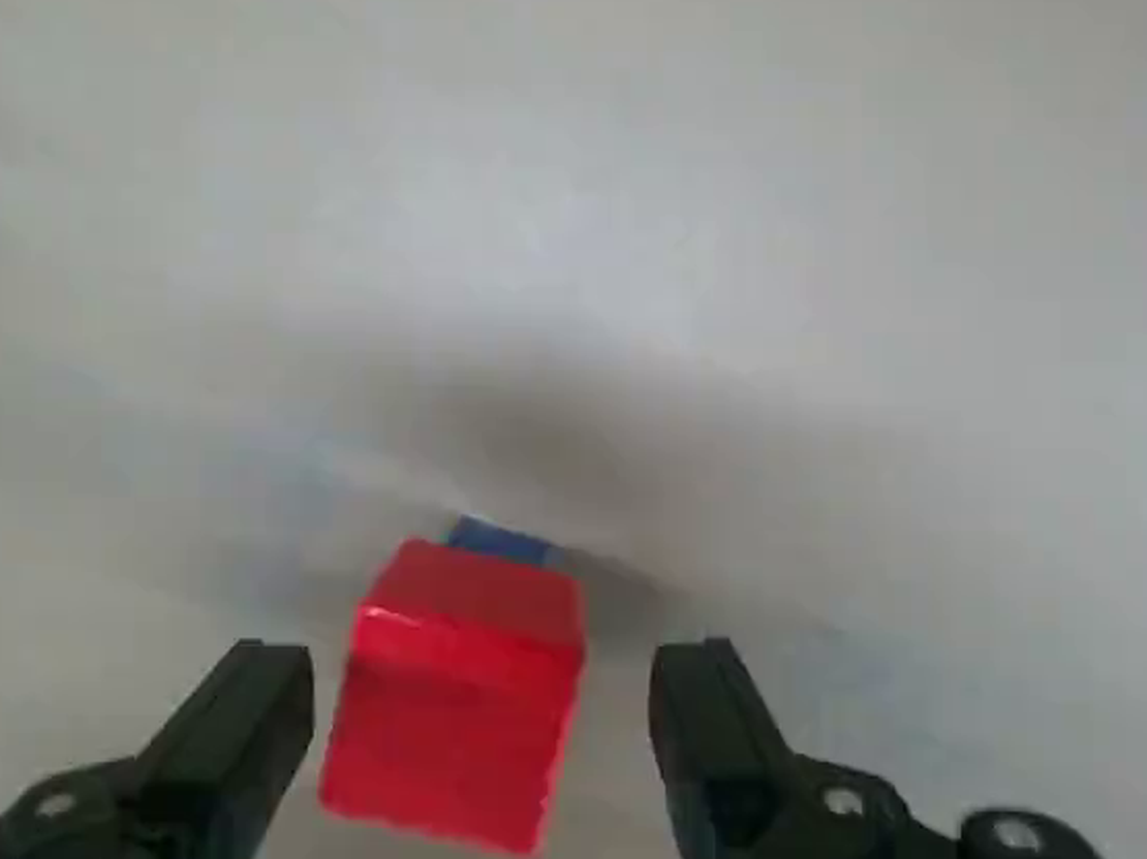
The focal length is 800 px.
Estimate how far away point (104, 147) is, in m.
0.259
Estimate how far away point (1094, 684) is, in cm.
26.8
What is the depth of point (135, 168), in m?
0.260
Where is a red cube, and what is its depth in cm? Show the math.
Pixel: (470, 647)
Edge pixels: (347, 669), (568, 719)
Apparent span = √((568 − 347)² + (719 − 669)²) = 227 px
True span ≈ 4.6 cm
Distance = focal length × true span / apparent span = 800 × 4.6 / 227 = 16.2 cm
